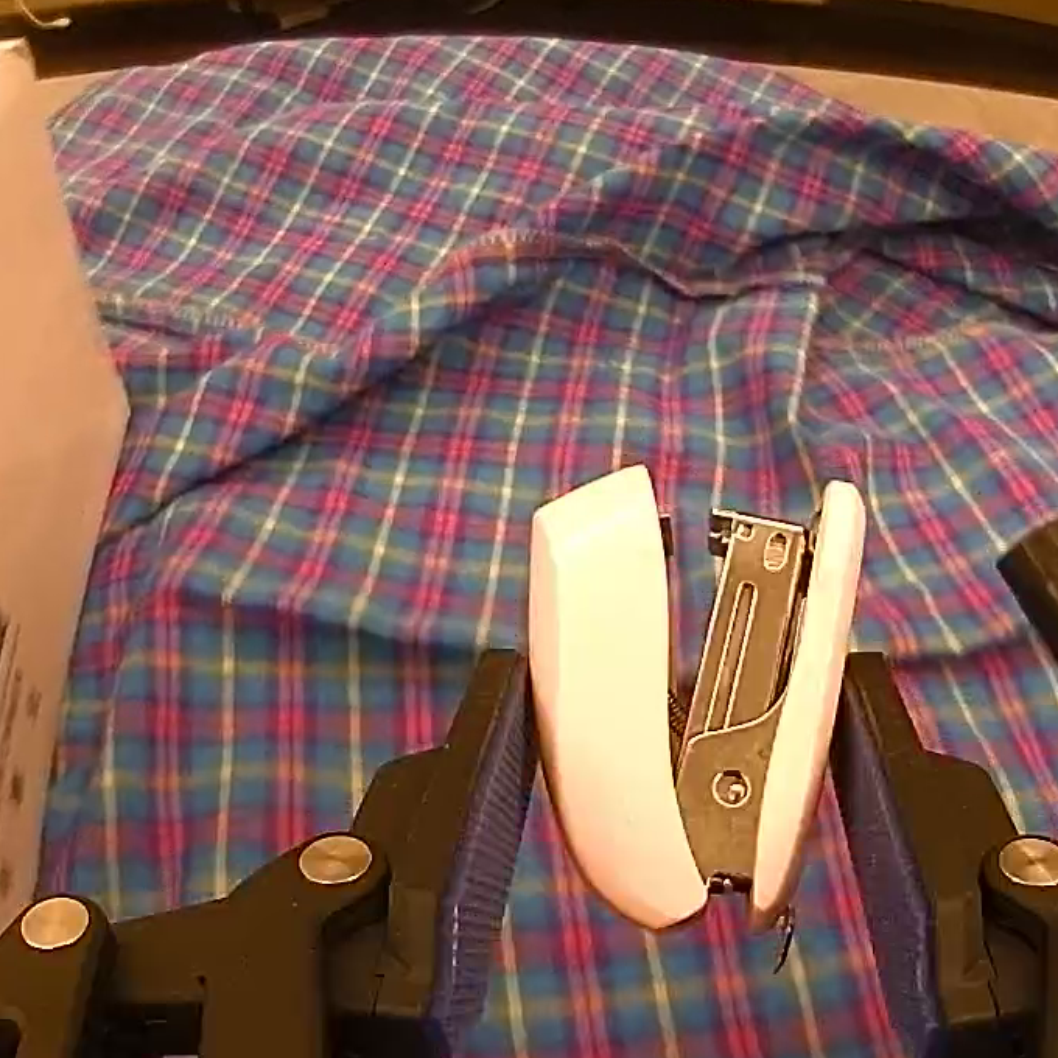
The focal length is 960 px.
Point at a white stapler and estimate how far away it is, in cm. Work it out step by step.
Pixel: (676, 798)
Opposite edges: (534, 688), (837, 711)
Size in pixels = √((837 − 534)² + (711 − 688)²) = 304 px
True size ≈ 3.5 cm
Depth = focal length × true size ÷ size in pixels = 960 × 3.5 ÷ 304 = 11.1 cm
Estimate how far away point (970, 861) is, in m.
0.079
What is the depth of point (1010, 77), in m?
1.627
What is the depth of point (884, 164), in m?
0.315
